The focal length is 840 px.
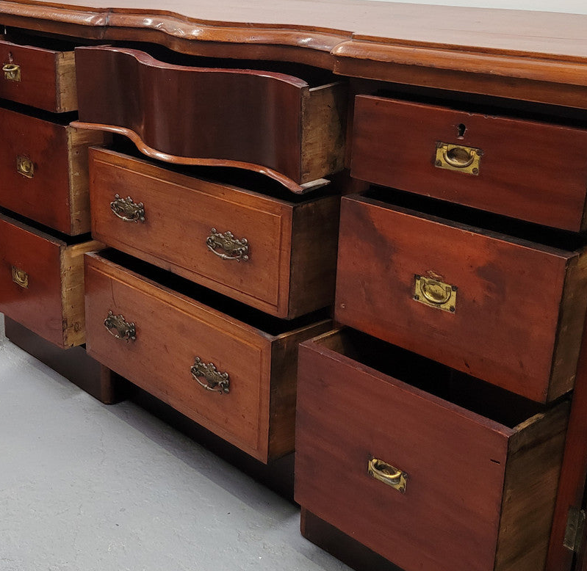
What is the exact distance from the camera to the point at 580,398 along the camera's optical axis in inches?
44.8

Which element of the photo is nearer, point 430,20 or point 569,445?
point 569,445

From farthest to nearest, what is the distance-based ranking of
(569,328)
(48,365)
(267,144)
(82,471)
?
(48,365) → (82,471) → (267,144) → (569,328)

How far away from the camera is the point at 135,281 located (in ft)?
5.50

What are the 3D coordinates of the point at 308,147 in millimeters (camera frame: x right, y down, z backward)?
(22, -210, -1266)

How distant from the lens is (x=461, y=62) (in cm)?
105

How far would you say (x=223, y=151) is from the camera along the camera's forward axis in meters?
1.39

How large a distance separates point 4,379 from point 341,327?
42.2 inches

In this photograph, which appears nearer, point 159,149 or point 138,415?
point 159,149

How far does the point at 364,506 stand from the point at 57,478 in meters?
0.72

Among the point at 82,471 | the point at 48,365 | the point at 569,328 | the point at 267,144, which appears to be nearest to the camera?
the point at 569,328

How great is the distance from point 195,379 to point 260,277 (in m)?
0.29

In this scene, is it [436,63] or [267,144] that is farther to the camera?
[267,144]

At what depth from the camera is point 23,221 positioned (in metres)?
2.08

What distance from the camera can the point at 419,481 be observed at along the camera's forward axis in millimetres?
1205

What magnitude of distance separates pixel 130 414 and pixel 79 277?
1.13 ft

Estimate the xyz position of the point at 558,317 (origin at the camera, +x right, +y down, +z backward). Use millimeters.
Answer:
(328, 39, -1042)

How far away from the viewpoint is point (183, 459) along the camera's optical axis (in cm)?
179

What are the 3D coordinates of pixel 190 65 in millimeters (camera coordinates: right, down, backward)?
(-189, -405, -1533)

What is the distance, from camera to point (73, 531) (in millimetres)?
1553

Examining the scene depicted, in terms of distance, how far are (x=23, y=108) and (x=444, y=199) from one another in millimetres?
1225

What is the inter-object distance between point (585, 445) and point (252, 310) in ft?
2.49

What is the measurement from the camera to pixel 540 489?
117cm
